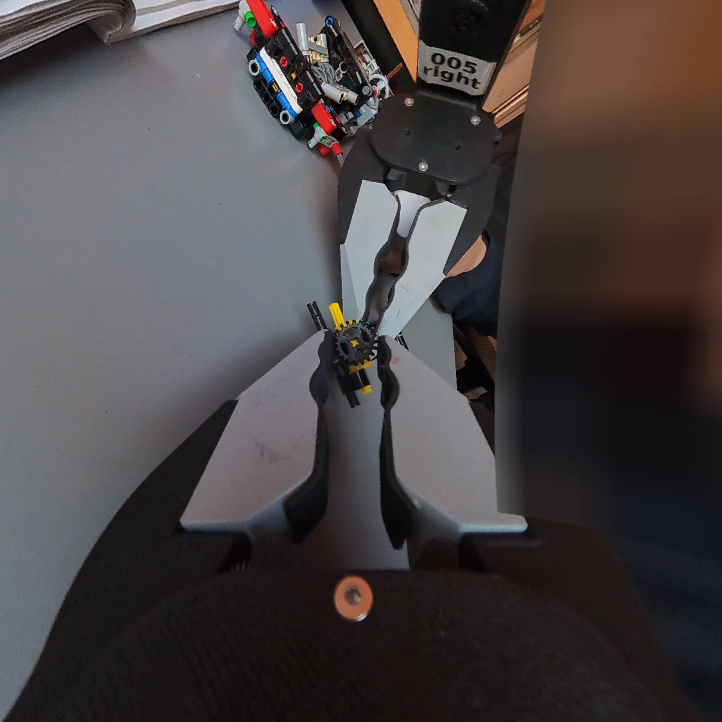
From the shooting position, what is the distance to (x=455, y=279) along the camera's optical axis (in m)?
0.342

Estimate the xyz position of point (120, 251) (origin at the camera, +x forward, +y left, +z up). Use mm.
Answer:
(115, 84, 38)

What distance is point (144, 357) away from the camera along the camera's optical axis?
0.109 m

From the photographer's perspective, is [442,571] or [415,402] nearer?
[442,571]

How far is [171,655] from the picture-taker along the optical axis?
0.043 meters

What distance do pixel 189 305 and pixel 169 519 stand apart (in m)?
0.089

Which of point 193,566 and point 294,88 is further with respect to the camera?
point 294,88

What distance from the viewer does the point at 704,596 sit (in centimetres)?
20.8

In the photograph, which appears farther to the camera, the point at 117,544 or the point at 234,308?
the point at 234,308

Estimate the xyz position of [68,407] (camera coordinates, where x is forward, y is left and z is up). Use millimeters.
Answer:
(89, 80, -13)

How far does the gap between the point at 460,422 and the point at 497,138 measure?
189mm

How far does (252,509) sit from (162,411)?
63 millimetres

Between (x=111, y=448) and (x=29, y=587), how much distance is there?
3.4cm

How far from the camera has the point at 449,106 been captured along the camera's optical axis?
197 mm

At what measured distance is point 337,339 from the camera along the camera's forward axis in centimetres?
14.9

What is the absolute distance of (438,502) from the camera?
0.221 feet

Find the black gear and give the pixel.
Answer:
(355,343)

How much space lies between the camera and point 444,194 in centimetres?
19.5
